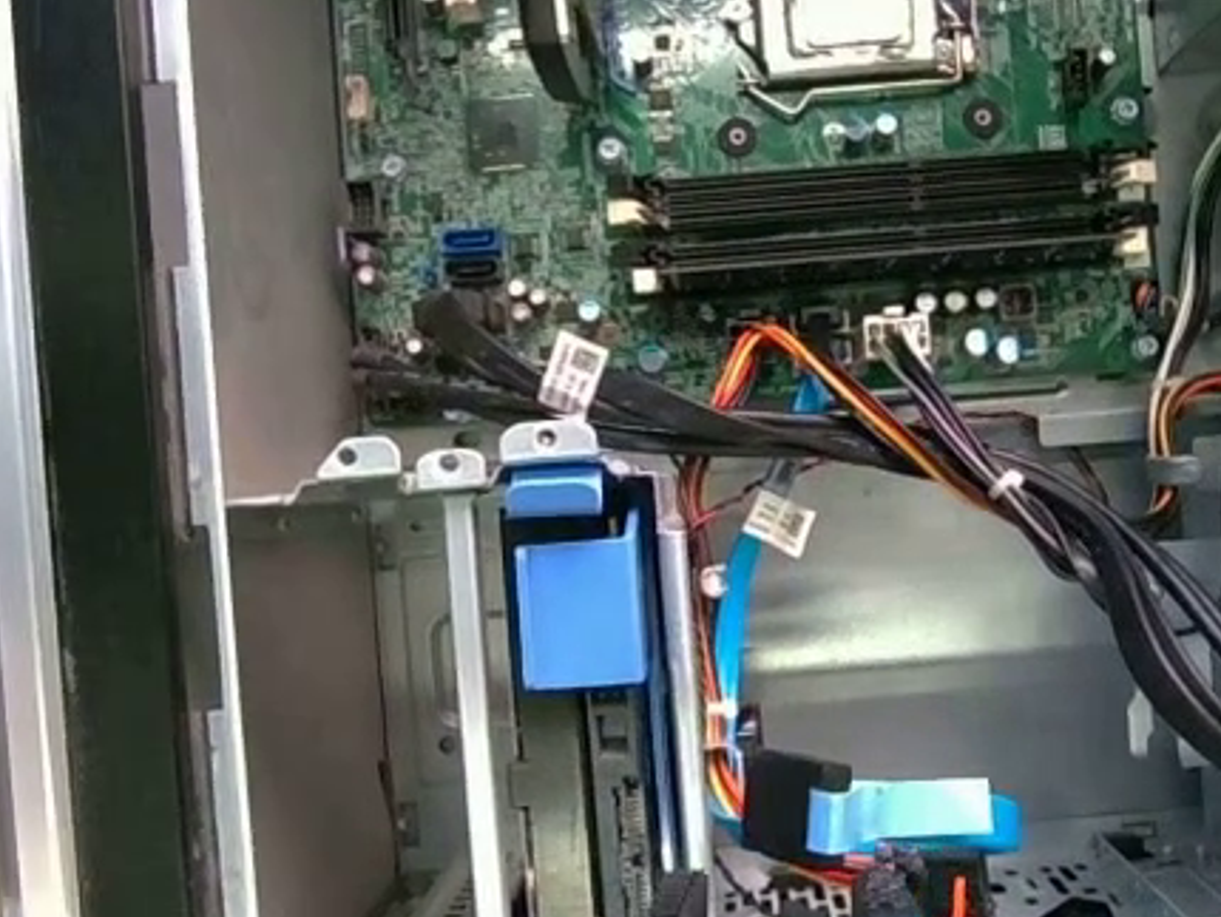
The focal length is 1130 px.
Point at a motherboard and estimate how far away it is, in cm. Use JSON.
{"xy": [705, 61], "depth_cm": 34.1}
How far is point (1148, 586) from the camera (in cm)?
26.3
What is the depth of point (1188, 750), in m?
0.29
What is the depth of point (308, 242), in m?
0.30
